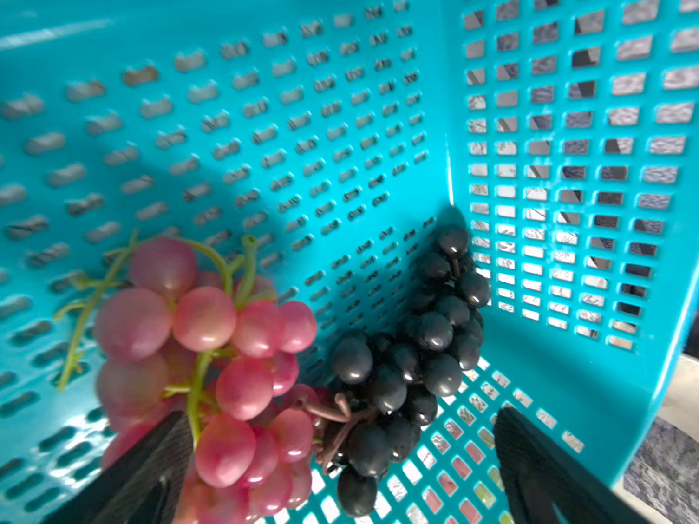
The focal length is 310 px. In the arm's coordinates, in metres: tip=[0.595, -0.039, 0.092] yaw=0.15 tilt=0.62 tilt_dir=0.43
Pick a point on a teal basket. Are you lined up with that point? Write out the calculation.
Teal basket: at (295, 106)
Going straight down, the gripper lands at: (290, 363)
Offset right in the picture ≈ 0.018 m
Offset up in the picture ≈ 0.088 m
Picture right, in the arm's axes = (cos(yaw), sin(yaw)) = (cos(0.15), sin(0.15)) = (0.989, 0.149)
Picture up, in the arm's axes = (-sin(yaw), cos(yaw)) = (-0.149, 0.989)
Move = offset right × picture right + offset up × picture up = 0.018 × (0.989, 0.149) + 0.088 × (-0.149, 0.989) = (0.005, 0.090) m
New position = tip + move = (0.595, -0.039) + (0.005, 0.090) = (0.600, 0.051) m
Length of the move = √(0.005² + 0.090²) = 0.090 m
Lined up (within 0.02 m)? 0.090 ≥ 0.02, so no
